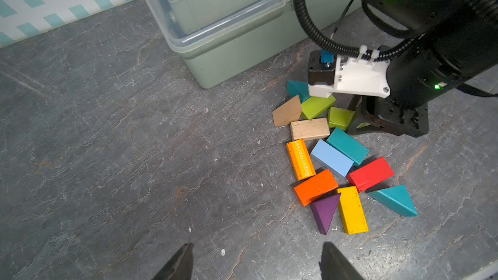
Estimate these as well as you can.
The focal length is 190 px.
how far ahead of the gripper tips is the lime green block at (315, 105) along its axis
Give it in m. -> 0.258 m
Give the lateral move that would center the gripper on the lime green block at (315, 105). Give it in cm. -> right: 10.3 cm
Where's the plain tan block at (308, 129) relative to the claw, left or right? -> right
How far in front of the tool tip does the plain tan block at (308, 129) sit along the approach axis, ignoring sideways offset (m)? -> 0.228 m
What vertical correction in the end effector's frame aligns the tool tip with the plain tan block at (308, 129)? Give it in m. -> down: 0.022 m
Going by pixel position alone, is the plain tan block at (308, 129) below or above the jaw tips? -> above
